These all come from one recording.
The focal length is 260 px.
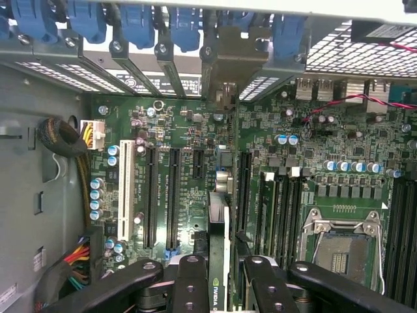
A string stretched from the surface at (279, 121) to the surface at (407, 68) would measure 9.4 centimetres.
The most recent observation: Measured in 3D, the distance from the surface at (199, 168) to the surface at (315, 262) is 13.9 centimetres.
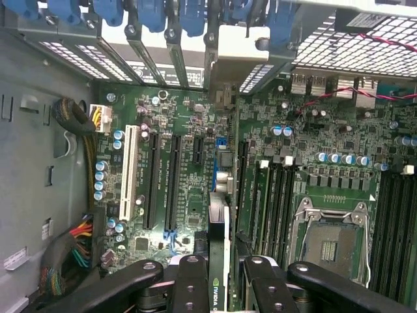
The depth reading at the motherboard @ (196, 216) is 24.5 centimetres.
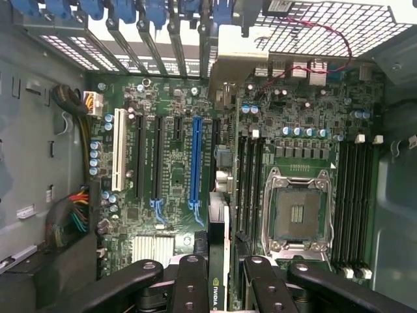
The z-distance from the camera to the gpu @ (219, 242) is 13.0 centimetres.
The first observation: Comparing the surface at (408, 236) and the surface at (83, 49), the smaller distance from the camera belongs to the surface at (83, 49).
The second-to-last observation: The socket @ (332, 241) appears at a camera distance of 24.9 centimetres.
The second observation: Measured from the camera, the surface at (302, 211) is 24.7 centimetres away.
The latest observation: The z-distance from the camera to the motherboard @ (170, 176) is 28.2 centimetres.
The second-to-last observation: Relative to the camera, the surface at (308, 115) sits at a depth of 23.9 centimetres.
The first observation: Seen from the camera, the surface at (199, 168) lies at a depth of 22.6 centimetres.
